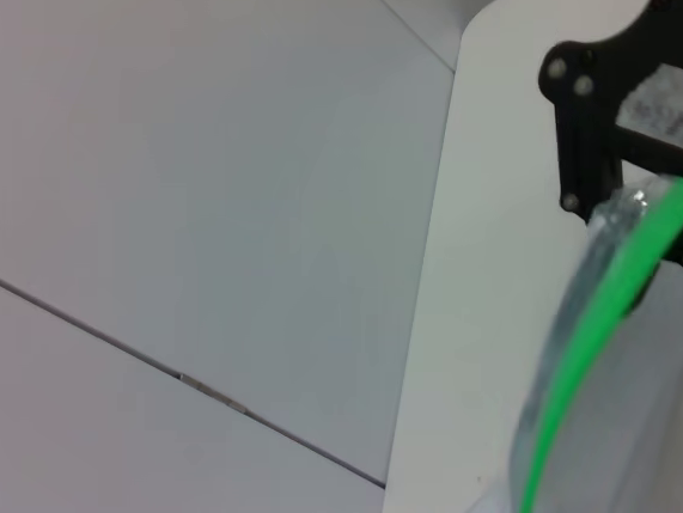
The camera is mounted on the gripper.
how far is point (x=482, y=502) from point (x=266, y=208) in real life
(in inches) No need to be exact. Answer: About 9 inches, straight-line.
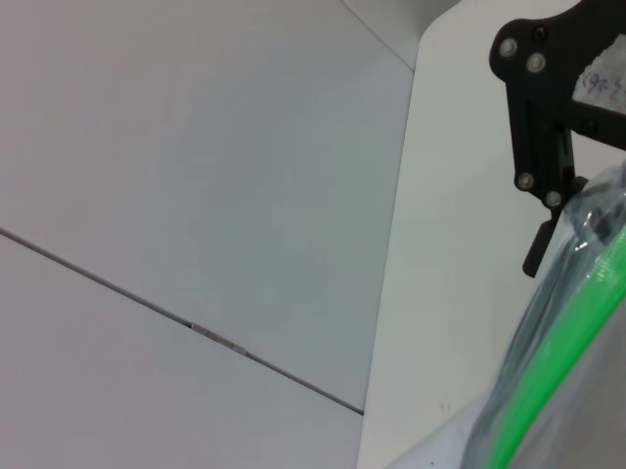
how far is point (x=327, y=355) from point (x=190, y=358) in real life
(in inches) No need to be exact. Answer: About 5 inches, straight-line.
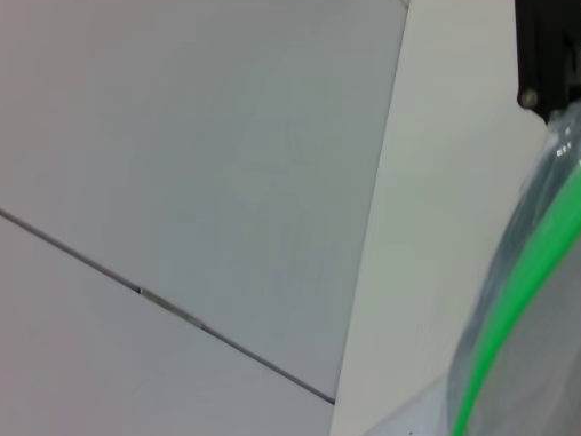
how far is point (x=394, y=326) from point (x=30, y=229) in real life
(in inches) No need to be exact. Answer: About 9 inches, straight-line.
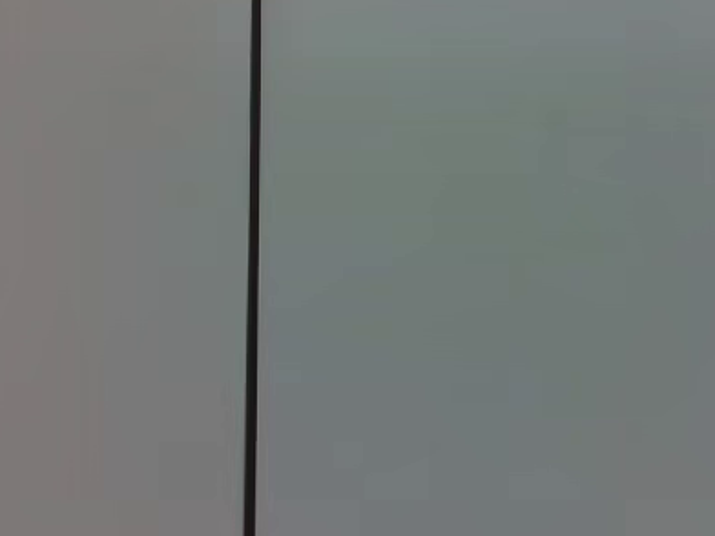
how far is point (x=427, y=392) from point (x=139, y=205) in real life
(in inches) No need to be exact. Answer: About 5 inches, straight-line.
